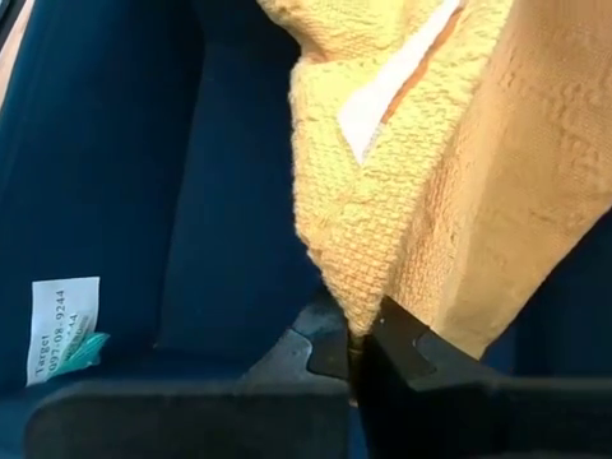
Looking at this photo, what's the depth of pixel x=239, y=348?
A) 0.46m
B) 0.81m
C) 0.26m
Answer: C
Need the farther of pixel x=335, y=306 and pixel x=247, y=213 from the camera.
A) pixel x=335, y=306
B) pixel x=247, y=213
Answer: B
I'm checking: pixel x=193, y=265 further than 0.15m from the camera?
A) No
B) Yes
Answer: B
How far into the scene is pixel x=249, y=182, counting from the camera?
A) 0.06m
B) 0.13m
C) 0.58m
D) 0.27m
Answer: D
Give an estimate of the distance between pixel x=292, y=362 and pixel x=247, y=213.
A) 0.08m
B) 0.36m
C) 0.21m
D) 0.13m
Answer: C
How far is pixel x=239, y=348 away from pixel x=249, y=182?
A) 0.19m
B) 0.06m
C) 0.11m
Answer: C
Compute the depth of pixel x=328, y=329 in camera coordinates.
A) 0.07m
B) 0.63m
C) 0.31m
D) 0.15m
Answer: A
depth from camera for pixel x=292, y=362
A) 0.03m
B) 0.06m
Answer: B
